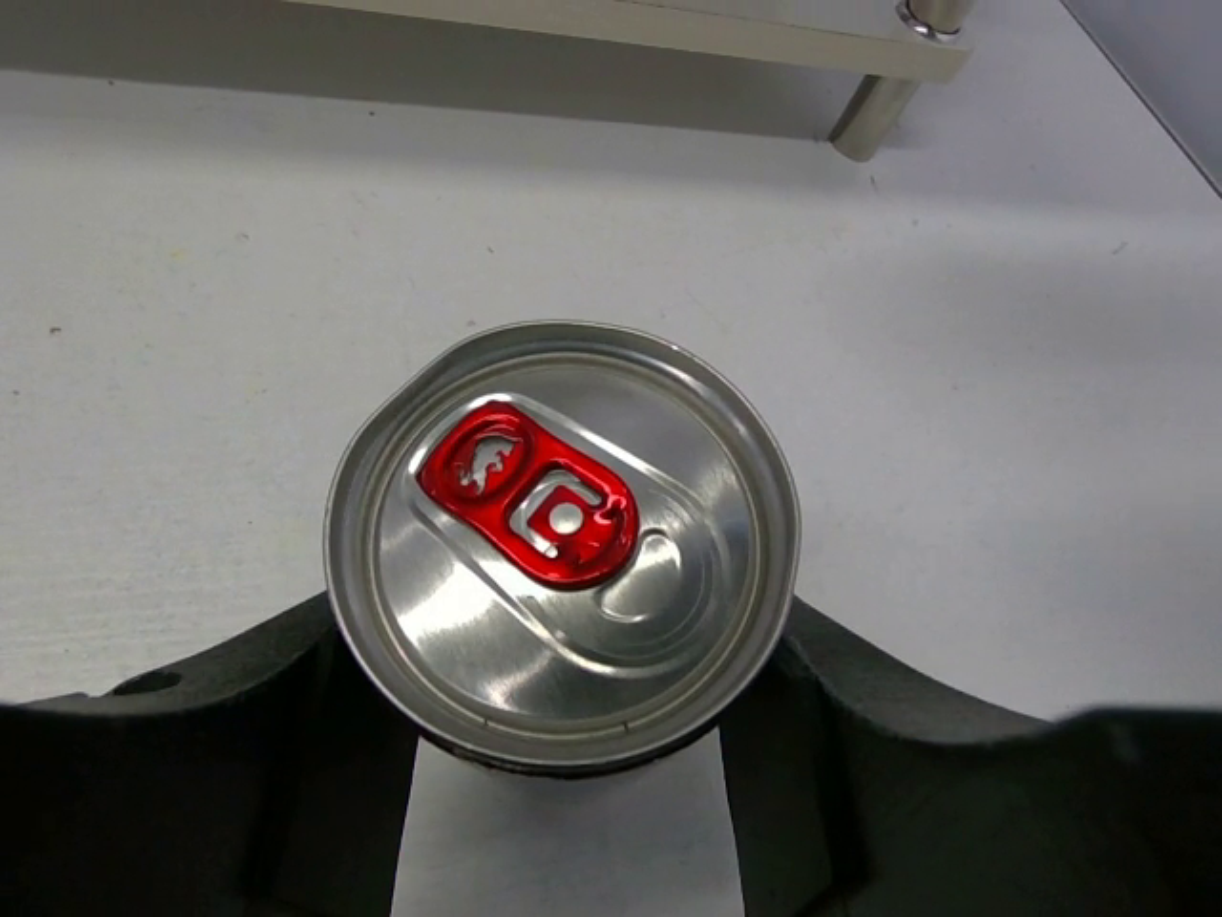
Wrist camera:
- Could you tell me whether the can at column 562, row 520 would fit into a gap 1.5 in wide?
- No.
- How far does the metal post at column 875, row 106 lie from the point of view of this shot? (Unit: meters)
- Roughly 0.352 m.
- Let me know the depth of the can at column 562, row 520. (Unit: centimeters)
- Roughly 9.1 cm.
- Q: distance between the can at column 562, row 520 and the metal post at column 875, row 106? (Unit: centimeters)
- Roughly 34.2 cm.
